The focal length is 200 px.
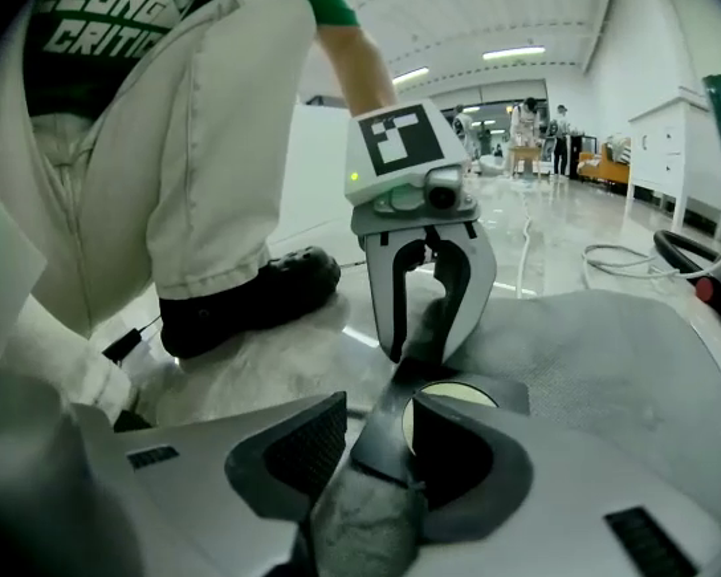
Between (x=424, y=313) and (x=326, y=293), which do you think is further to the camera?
(x=326, y=293)

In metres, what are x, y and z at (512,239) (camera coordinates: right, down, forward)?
(0.332, -0.112, 0.365)

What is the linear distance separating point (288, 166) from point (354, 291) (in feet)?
2.442

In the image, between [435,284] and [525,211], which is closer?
[435,284]

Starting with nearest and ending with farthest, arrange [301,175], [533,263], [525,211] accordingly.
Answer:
[533,263] → [525,211] → [301,175]

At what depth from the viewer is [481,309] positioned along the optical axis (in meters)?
0.127

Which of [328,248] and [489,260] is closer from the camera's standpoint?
[489,260]

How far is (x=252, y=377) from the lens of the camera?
7.68 inches

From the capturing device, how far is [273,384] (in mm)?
183

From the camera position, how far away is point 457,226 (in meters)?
0.139

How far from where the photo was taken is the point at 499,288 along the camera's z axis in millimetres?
235

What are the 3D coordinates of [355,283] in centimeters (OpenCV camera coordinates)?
(-0.8, -0.9, 33.1)

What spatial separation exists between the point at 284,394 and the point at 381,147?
22.0 cm

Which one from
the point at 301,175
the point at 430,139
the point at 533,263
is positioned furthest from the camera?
the point at 301,175

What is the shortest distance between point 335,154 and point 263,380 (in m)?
1.048

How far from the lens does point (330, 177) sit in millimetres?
924

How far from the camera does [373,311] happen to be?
25.4 cm

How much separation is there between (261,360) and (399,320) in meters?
0.172

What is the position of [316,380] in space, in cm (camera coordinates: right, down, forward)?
(-4.3, 8.6, 17.8)

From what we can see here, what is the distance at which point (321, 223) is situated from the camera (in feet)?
3.060

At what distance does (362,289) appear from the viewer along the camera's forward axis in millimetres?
307

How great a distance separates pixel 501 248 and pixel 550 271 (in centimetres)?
11.6

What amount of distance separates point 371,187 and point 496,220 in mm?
560
